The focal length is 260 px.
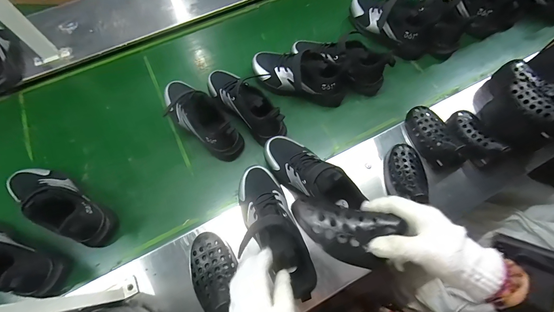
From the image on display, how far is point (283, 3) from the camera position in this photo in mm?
828

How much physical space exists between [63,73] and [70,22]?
0.169 metres

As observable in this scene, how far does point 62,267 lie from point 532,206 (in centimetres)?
118.1

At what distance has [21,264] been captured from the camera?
17.50 inches

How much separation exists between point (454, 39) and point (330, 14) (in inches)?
14.26

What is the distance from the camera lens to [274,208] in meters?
0.466

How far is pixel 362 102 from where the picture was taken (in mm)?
717

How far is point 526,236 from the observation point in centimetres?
69.7

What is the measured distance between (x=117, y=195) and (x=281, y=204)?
0.387 metres

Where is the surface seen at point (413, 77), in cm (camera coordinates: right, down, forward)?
(38.3, -22.1, 72.9)

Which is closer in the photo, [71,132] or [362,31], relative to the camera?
[71,132]

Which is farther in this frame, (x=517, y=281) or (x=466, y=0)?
(x=466, y=0)

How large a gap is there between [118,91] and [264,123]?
434 millimetres

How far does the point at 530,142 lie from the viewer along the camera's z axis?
0.563m

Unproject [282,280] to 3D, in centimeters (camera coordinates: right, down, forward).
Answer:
(0.8, 17.0, 35.3)

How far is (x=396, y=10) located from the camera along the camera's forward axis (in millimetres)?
689

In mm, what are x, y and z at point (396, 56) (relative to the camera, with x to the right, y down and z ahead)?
(340, -284, 739)

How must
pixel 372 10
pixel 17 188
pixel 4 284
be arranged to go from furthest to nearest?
pixel 372 10
pixel 17 188
pixel 4 284

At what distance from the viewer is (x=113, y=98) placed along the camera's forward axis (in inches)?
27.35

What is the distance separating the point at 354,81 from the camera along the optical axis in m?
0.671

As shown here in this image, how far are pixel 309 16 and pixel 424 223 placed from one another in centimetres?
73.7

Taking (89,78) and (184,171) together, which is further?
(89,78)

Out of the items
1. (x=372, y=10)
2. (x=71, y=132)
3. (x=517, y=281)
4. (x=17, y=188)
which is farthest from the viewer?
(x=372, y=10)
